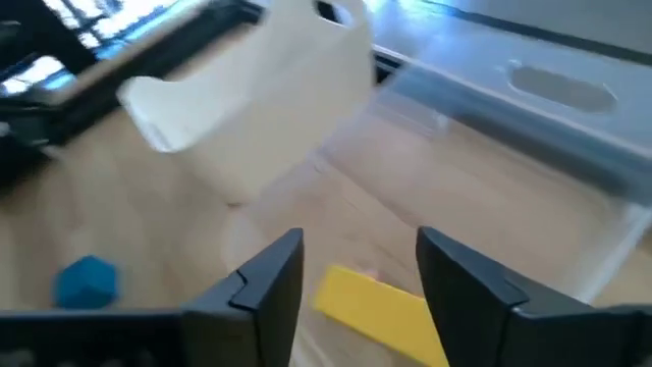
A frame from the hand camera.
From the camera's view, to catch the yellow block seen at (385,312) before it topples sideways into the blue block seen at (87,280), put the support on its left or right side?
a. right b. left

b

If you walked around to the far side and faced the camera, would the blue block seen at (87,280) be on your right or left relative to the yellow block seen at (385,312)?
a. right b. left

a

